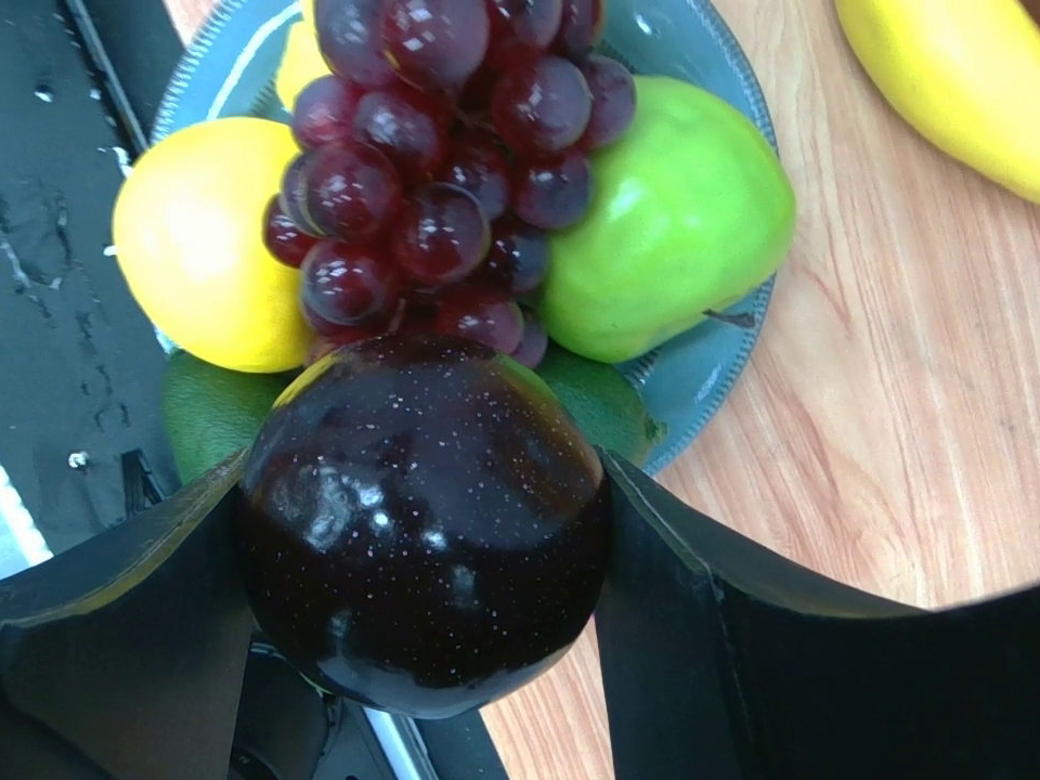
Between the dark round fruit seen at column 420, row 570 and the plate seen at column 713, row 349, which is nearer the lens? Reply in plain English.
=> The dark round fruit is in front.
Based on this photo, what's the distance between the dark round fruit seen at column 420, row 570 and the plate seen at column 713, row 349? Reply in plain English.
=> Best guess: 7 inches.
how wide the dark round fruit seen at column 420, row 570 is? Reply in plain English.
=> 2 inches
